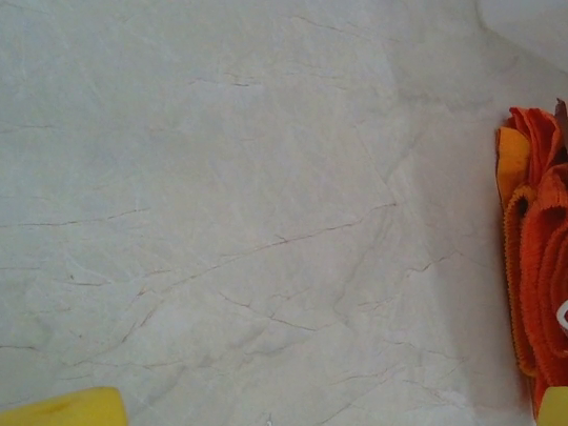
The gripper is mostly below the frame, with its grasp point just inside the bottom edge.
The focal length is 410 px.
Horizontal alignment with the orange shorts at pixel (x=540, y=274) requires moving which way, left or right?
right
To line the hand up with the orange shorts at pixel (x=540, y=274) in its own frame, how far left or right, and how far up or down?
7 in right and 4 in down
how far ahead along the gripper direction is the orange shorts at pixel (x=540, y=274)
9 in
